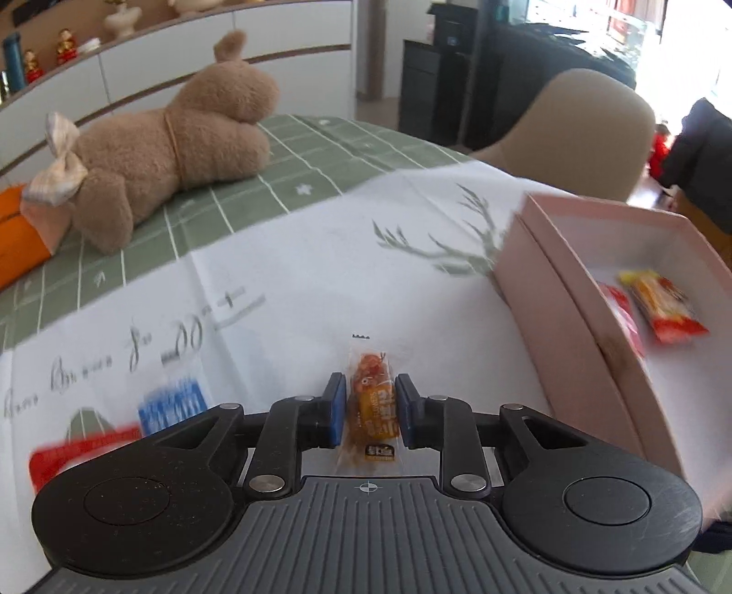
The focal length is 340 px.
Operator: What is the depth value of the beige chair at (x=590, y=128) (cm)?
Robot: 66.0 cm.
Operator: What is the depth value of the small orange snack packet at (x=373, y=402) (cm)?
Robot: 13.6 cm.
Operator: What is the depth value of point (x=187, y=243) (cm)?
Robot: 24.0 cm.
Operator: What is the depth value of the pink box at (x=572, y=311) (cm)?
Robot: 14.4 cm.
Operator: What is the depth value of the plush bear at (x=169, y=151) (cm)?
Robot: 23.3 cm.
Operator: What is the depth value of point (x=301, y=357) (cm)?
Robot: 18.1 cm.
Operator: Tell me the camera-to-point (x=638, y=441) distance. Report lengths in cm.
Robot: 9.5 cm.
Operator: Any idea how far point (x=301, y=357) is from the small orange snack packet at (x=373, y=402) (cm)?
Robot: 6.0 cm.
